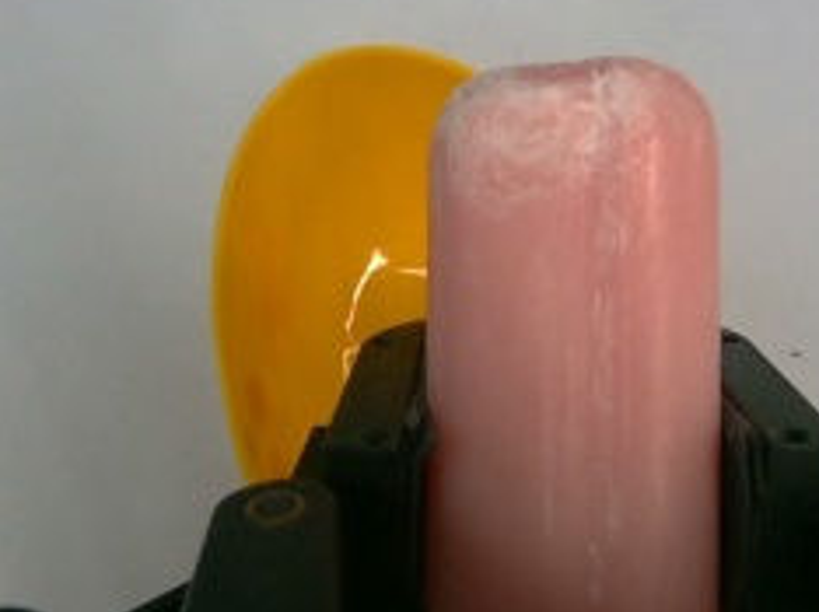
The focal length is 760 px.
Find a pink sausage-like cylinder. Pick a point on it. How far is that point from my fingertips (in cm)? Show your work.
Where the fingertips would meet: at (545, 383), depth ≈ 11.2 cm
Pink sausage-like cylinder: at (572, 491), depth ≈ 7.1 cm
Ahead = object depth - fingertip depth = 7.1 - 11.2 = -4.1 cm
Right of the fingertips ≈ -0.1 cm
Down from the fingertips ≈ 0.8 cm
Distance = √(ahead² + right² + down²) = √((-4.1)² + (-0.1)² + 0.8²) = 4.2 cm
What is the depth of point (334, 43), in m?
0.185
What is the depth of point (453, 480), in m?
0.075
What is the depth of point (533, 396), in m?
0.071
